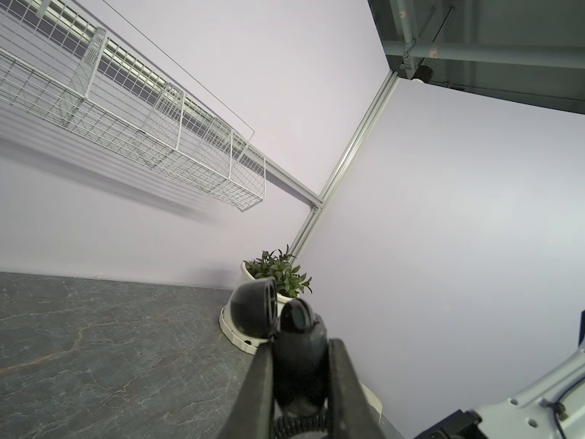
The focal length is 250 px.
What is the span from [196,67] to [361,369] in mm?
865

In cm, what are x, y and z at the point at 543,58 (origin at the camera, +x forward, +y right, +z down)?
(175.4, 182.1, -109.6)

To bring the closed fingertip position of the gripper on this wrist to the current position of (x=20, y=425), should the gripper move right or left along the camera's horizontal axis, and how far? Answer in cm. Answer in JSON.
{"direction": "left", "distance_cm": 28.1}

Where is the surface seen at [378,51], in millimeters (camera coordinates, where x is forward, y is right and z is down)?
(855, 303, -552)

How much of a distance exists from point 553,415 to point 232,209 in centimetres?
66.7

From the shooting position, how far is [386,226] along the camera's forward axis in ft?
2.75

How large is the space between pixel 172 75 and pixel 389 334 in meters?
0.83

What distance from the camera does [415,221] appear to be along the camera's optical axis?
796mm

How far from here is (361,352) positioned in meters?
0.78

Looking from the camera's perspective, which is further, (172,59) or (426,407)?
(426,407)

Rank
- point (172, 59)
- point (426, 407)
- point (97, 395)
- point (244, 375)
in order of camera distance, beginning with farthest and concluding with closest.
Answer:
point (426, 407), point (244, 375), point (172, 59), point (97, 395)

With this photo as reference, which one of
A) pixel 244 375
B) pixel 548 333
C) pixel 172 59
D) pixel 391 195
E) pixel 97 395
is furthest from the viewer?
pixel 391 195

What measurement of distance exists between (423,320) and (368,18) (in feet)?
2.86

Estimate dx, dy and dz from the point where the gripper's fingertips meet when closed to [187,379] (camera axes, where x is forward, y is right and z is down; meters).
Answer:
(0.318, -0.176, 0.201)

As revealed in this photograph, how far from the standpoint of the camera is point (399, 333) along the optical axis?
0.74m

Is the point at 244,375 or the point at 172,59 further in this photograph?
the point at 244,375

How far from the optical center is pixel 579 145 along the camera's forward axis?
0.63 meters

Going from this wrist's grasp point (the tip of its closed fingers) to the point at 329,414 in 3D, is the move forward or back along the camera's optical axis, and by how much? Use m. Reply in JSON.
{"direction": "back", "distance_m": 0.019}

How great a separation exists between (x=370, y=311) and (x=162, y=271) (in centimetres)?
62.8

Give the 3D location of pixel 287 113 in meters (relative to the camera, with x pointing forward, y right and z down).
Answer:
(0.688, -0.012, -0.278)

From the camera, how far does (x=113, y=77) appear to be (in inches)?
16.05

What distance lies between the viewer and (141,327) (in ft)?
1.49

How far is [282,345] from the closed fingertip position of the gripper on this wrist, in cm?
1.7

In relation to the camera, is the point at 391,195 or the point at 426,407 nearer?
the point at 426,407

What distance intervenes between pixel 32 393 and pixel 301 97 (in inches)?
28.89

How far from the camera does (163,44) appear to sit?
427mm

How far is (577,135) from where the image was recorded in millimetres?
641
